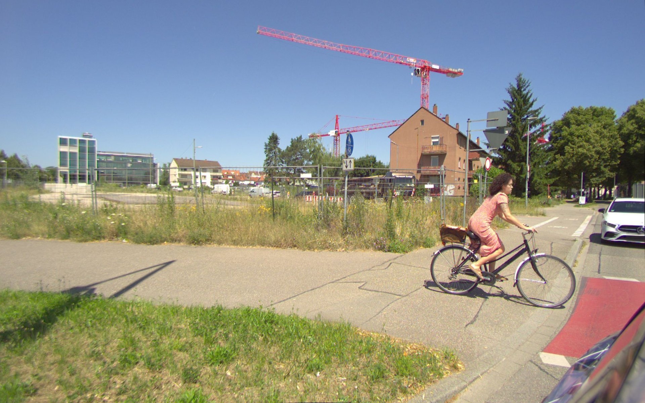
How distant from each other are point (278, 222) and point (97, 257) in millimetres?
4071

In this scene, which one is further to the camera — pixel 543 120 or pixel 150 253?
pixel 543 120

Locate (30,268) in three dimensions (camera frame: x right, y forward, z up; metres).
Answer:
(-5.09, 5.90, -1.21)

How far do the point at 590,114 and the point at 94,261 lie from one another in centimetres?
8109

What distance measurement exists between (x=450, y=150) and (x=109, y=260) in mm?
44790

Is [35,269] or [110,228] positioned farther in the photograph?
[110,228]

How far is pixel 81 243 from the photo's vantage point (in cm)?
821

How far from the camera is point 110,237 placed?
8.65 metres

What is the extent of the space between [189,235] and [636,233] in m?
12.4

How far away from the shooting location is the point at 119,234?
28.6 ft

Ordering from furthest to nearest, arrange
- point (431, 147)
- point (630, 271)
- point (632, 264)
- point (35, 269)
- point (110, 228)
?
point (431, 147), point (110, 228), point (632, 264), point (630, 271), point (35, 269)

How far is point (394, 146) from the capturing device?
49274 mm

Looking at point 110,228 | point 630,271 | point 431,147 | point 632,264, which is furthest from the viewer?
point 431,147

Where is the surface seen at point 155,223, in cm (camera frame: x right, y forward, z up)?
(-421, 865, -66)

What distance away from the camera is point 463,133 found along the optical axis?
4657 cm

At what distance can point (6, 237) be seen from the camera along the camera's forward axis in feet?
29.0

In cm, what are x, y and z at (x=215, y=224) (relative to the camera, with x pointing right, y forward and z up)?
(-267, 862, -66)

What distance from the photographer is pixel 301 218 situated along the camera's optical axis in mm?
9178

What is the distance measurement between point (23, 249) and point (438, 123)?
1817 inches

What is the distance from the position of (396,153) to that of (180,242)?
44.2m

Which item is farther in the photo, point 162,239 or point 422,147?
point 422,147

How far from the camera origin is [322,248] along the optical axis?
7740 mm

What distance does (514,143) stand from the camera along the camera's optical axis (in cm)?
4696
